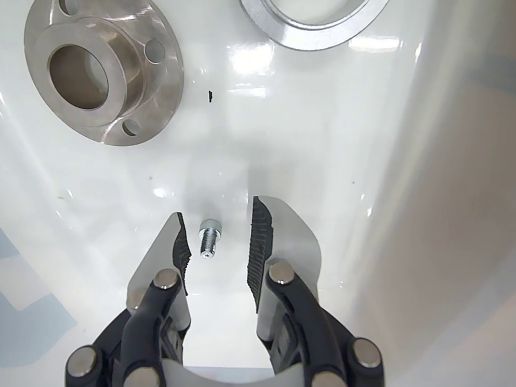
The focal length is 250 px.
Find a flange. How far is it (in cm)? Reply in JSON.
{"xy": [146, 99], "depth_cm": 9.1}
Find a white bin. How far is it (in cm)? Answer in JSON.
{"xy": [437, 214], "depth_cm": 9.9}
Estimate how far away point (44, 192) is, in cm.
13.3
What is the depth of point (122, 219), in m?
0.144
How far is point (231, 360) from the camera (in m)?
0.264
